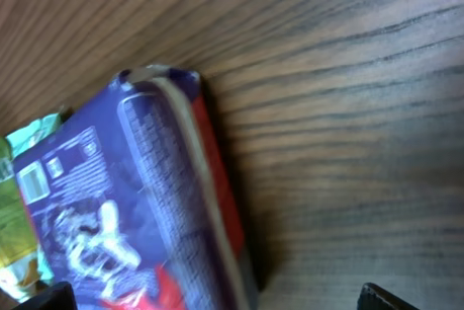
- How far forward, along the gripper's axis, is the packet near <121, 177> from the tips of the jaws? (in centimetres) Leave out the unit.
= 4.7
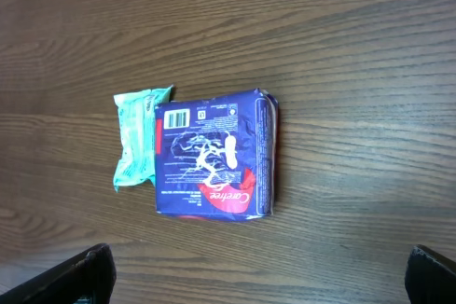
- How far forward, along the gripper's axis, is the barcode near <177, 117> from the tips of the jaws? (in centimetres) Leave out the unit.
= 22.5
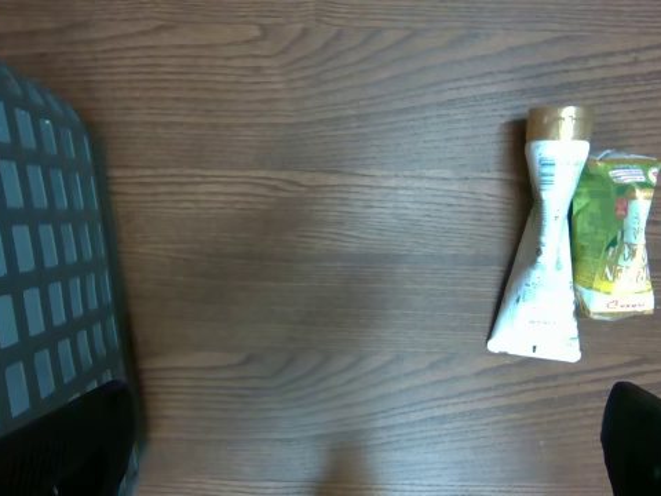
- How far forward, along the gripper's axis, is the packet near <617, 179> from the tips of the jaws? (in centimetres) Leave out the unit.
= 25.3
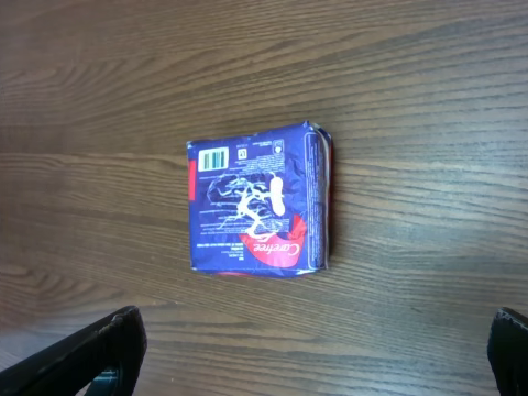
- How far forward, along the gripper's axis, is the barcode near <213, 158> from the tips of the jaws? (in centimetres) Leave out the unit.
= 22.7
